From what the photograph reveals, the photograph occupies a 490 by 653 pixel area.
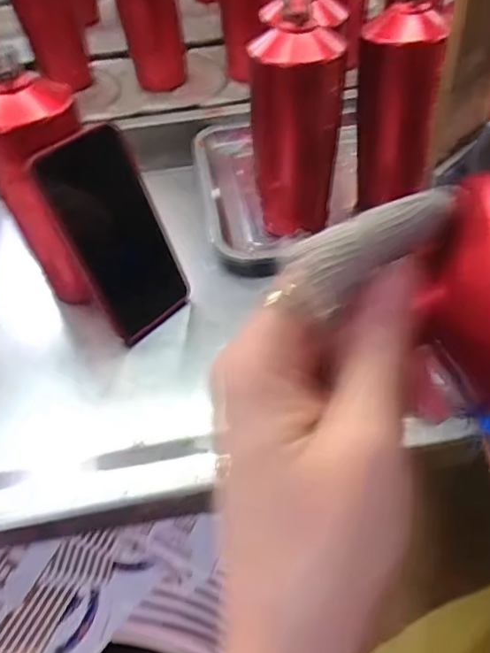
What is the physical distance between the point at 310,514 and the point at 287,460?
0.049ft

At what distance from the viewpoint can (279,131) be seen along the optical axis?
18.08 inches

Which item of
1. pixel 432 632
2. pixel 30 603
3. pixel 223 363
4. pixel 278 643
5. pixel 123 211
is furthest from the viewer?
pixel 30 603

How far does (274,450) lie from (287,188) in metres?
0.39

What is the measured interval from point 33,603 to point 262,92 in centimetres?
54.7

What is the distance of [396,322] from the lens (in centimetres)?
16.6

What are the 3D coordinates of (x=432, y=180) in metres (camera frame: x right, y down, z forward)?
(0.163, -0.127, 0.457)

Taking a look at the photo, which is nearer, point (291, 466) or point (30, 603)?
point (291, 466)

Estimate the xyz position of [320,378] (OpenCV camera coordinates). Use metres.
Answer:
(0.023, 0.016, 0.165)

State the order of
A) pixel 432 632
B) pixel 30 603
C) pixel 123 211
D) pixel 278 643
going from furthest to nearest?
pixel 30 603 > pixel 123 211 > pixel 432 632 > pixel 278 643

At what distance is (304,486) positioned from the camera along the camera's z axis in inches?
5.71

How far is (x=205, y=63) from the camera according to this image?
30.67 inches

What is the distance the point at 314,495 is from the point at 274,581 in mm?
23

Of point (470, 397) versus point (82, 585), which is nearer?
point (470, 397)

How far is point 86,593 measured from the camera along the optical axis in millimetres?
576

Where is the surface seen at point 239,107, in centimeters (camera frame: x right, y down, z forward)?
(-0.7, -27.6, 66.3)

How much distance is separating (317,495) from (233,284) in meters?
0.37

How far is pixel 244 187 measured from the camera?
1.964 feet

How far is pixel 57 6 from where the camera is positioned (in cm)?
65.3

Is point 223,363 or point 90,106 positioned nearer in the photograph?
point 223,363

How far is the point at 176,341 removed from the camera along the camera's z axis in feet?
1.54

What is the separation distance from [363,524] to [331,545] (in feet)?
0.03

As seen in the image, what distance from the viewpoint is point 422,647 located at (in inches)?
16.36
